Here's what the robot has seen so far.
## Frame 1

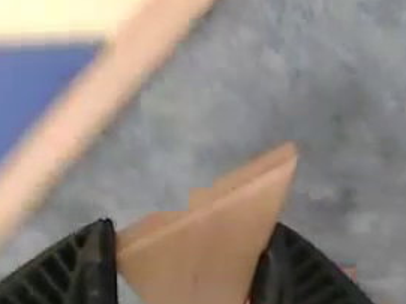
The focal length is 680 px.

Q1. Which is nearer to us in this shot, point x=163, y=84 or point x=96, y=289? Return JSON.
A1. {"estimate": "point x=96, y=289"}

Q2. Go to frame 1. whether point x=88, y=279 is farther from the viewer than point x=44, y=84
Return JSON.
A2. {"estimate": false}

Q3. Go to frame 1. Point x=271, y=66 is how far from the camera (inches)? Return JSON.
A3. {"estimate_in": 6.6}

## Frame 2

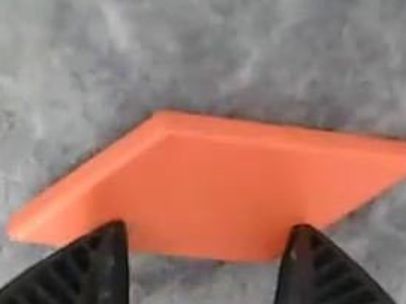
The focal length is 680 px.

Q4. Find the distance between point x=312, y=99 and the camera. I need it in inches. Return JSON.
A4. {"estimate_in": 4.9}

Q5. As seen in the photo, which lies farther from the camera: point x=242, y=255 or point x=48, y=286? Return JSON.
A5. {"estimate": "point x=242, y=255"}

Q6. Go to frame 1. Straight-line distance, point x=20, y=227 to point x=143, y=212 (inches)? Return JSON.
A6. {"estimate_in": 1.2}

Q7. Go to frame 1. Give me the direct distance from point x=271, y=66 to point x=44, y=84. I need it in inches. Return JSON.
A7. {"estimate_in": 2.2}

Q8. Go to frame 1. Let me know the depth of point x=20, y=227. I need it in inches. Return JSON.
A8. {"estimate_in": 6.8}

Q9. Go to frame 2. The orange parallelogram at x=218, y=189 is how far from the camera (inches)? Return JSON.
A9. {"estimate_in": 4.8}

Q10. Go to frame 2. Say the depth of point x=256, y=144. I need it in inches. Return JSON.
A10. {"estimate_in": 4.7}

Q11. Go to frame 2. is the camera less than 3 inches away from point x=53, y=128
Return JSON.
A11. {"estimate": false}

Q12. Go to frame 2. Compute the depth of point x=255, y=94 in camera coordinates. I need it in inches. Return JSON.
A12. {"estimate_in": 4.9}

